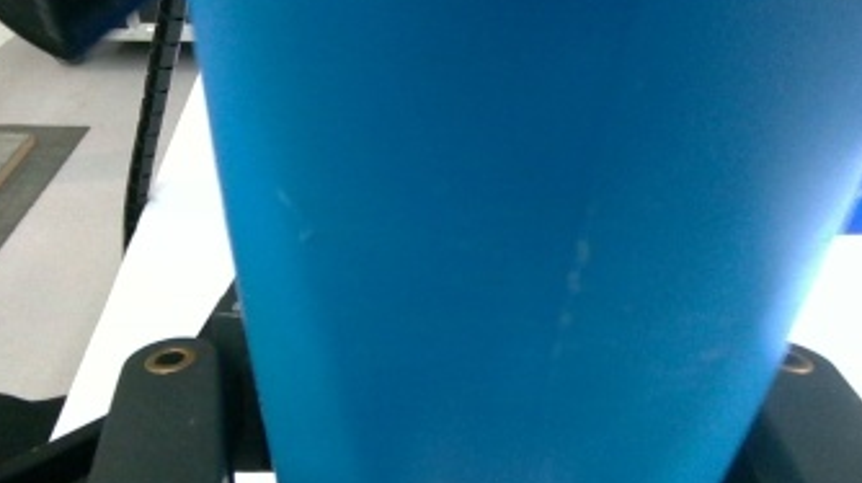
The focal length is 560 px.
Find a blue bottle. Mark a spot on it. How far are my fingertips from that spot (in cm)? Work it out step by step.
Where the fingertips would meet: pixel (433, 262), depth ≈ 11.2 cm
Blue bottle: pixel (551, 112), depth ≈ 3.6 cm
Forward = object depth - fingertip depth = 3.6 - 11.2 = -7.6 cm
Right of the fingertips ≈ 0.2 cm
Down from the fingertips ≈ -1.4 cm
Distance = sqrt(forward^2 + right^2 + down^2) = sqrt((-7.6)^2 + 0.2^2 + (-1.4)^2) = 7.7 cm
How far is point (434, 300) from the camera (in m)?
0.04
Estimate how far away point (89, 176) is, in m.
1.44
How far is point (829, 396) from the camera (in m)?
0.07
